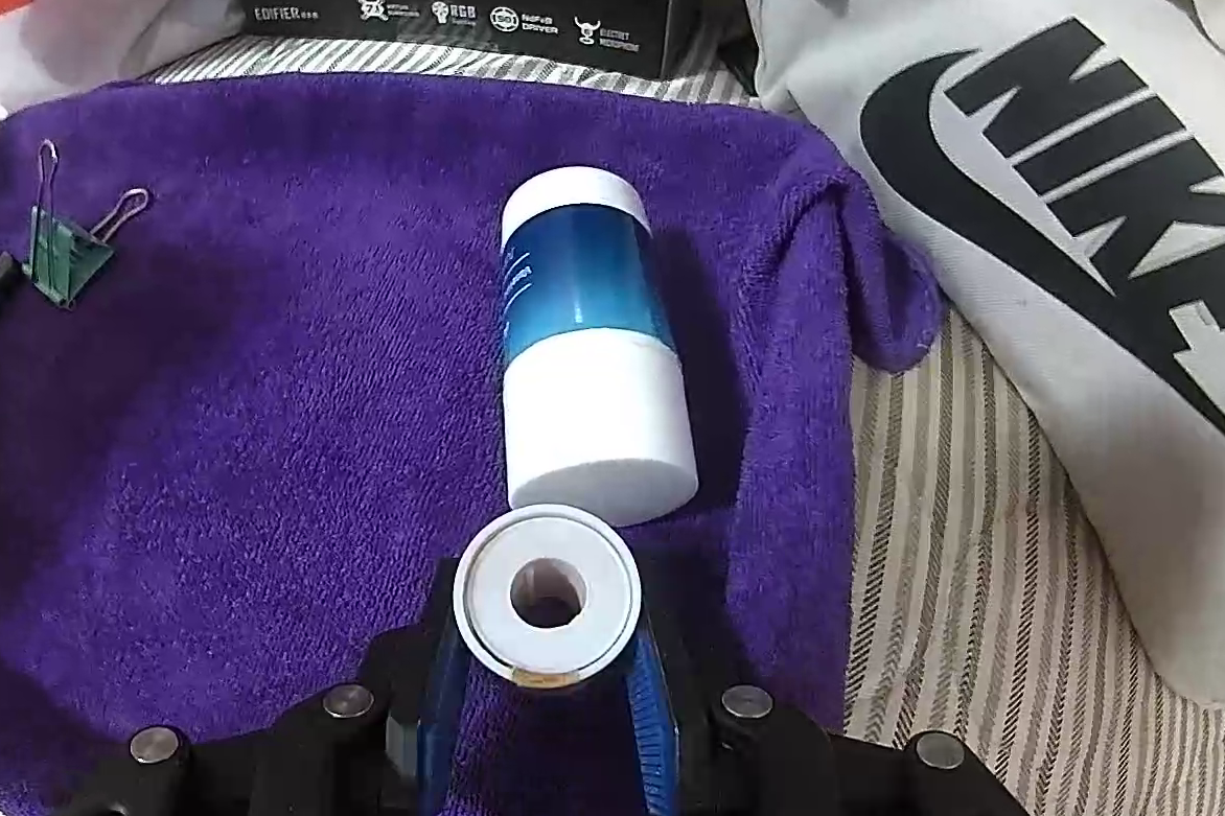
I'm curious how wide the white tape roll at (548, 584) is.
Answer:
roughly 2.9 cm
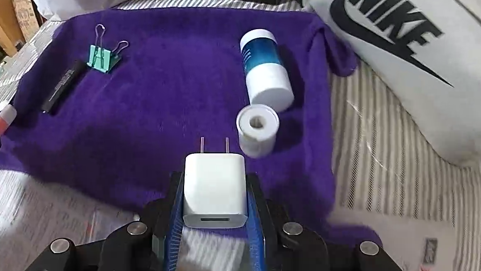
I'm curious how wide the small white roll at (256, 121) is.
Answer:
roughly 2.8 cm
